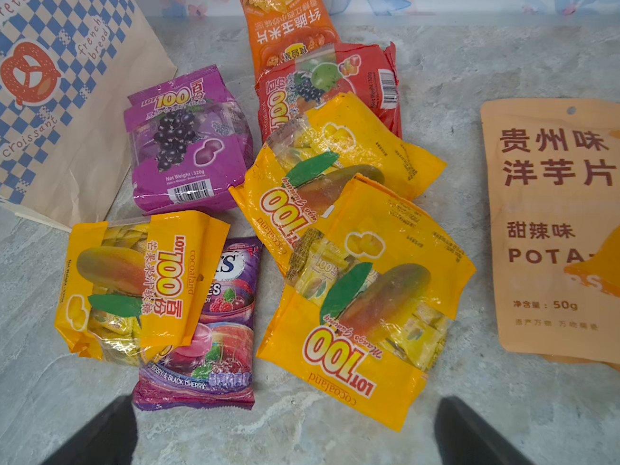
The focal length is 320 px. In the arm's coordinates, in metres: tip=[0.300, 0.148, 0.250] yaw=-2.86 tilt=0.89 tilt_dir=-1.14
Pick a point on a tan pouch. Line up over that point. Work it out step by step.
Tan pouch: at (585, 232)
Going straight down, the gripper lands at: (333, 395)
Gap right in the image ≈ 0.227 m
Gap up in the image ≈ 0.124 m
Image right, in the arm's axes = (cos(yaw), sin(yaw)) = (cos(-2.86), sin(-2.86)) = (-0.961, -0.278)
Image up, in the arm's axes = (-sin(yaw), cos(yaw)) = (0.278, -0.961)
Move = gap right * image right + gap up * image up = 0.227 * (-0.961, -0.278) + 0.124 * (0.278, -0.961) = (-0.184, -0.182) m
New position = tip + move = (0.300, 0.148) + (-0.184, -0.182) = (0.116, -0.034) m
Length of the move = sqrt((-0.184)^2 + (-0.182)^2) = 0.259 m
Lined up before the move (within 0.02 m)? 0.259 >= 0.02, so no
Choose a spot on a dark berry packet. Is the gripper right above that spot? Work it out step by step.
Dark berry packet: at (210, 332)
Going straight down, the gripper lands at: (333, 395)
Gap right in the image ≈ -0.121 m
Gap up in the image ≈ 0.052 m
Image right, in the arm's axes = (cos(yaw), sin(yaw)) = (cos(-2.86), sin(-2.86)) = (-0.961, -0.278)
Image up, in the arm's axes = (-sin(yaw), cos(yaw)) = (0.278, -0.961)
Move = gap right * image right + gap up * image up = -0.121 * (-0.961, -0.278) + 0.052 * (0.278, -0.961) = (0.131, -0.016) m
New position = tip + move = (0.300, 0.148) + (0.131, -0.016) = (0.431, 0.132) m
Length of the move = sqrt(0.131^2 + (-0.016)^2) = 0.132 m
Lined up (within 0.02 m)? 0.132 >= 0.02, so no
